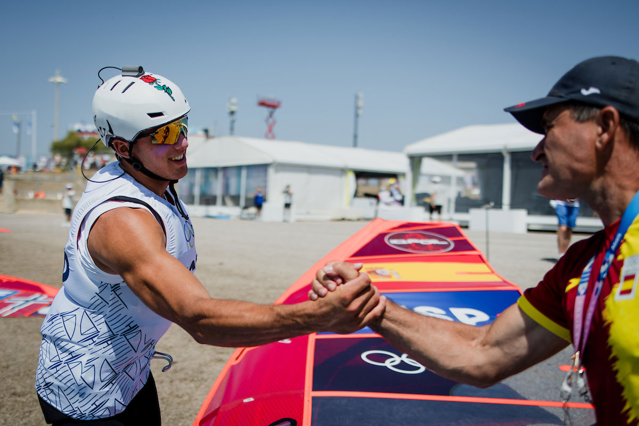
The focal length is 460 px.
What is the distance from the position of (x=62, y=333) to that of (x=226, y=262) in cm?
766

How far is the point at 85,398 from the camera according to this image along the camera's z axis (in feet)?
5.60

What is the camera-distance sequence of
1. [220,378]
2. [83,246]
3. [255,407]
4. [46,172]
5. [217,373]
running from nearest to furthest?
[83,246], [255,407], [220,378], [217,373], [46,172]

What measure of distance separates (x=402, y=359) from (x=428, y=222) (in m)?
2.00

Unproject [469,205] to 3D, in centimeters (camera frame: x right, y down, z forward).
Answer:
(655, -31, 2020)

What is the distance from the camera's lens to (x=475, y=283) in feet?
11.1

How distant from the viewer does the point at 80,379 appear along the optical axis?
170cm

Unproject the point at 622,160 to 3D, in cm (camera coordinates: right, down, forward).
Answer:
(86, -15, 132)

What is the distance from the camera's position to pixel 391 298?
10.6ft

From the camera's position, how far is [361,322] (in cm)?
168

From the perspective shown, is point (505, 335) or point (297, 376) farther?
point (297, 376)

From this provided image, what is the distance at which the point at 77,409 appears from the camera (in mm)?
1715

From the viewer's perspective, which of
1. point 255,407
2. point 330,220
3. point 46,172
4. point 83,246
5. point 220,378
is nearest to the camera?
point 83,246

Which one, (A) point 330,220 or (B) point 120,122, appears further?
(A) point 330,220

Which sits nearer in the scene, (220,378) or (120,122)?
(120,122)

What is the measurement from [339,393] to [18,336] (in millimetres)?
3968

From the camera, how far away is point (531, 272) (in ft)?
26.7

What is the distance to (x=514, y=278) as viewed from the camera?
24.8 ft

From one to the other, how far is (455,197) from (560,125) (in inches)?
793

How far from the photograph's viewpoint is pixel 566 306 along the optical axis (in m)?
1.44

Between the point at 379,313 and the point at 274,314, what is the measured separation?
50cm

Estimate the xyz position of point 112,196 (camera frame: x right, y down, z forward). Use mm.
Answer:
(-730, -57, 1633)

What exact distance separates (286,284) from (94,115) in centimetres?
545
